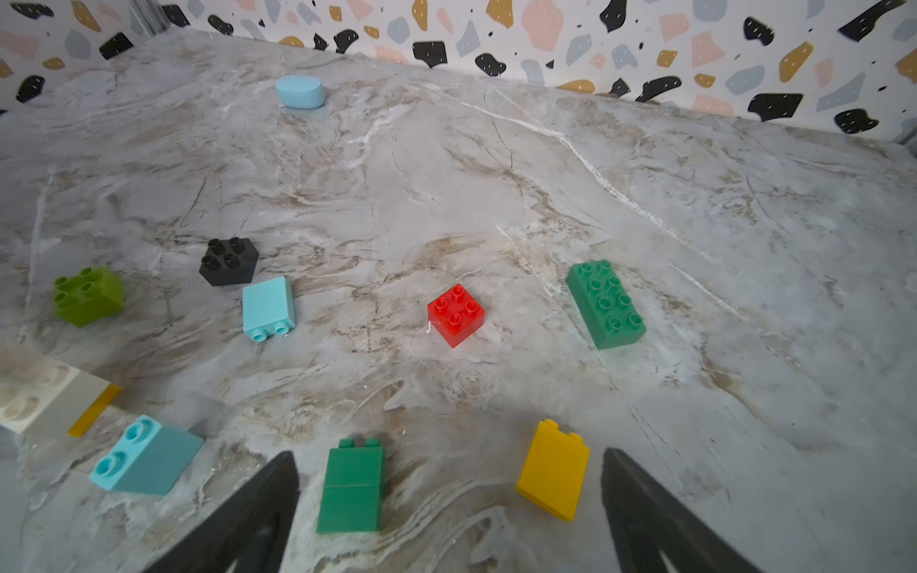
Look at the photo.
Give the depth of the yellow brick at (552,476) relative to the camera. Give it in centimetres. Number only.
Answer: 18.4
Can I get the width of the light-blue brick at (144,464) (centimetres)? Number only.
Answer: 3.9
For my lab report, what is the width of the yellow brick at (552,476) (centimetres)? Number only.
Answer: 3.3
